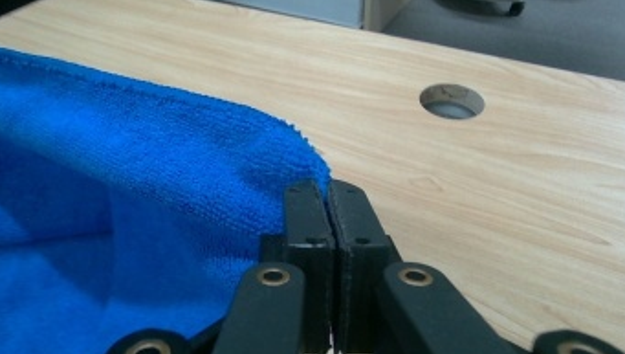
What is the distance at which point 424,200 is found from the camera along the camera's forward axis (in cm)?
25.5

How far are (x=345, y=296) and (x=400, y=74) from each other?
12.25 inches

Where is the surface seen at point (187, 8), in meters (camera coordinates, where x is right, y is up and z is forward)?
(-0.152, 0.206, 0.480)

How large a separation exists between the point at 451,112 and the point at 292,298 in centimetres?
28.8

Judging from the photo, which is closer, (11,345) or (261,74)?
(11,345)

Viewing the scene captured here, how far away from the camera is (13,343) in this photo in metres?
0.184

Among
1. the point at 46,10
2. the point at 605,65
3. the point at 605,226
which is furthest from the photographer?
the point at 605,65

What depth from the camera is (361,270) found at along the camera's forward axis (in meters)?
0.076

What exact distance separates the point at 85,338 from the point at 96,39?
36.5cm

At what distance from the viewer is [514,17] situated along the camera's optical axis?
5.491 feet

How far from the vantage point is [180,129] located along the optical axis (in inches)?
5.11

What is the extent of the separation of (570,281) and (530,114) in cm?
14.5

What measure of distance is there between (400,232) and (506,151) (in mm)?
108

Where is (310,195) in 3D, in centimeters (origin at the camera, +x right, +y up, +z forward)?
(-0.1, -0.5, 9.8)

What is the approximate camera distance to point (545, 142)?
0.292 metres

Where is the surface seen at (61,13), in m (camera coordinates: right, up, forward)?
(-0.318, 0.207, 0.485)

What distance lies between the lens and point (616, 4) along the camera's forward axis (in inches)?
67.35

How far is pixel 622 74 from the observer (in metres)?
1.367

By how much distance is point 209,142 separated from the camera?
124mm

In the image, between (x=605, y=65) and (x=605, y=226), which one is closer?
(x=605, y=226)

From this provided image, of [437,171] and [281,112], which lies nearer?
[437,171]

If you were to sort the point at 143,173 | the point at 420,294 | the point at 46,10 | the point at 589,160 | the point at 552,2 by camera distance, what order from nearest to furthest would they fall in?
the point at 420,294, the point at 143,173, the point at 589,160, the point at 46,10, the point at 552,2

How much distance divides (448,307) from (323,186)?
0.183 feet
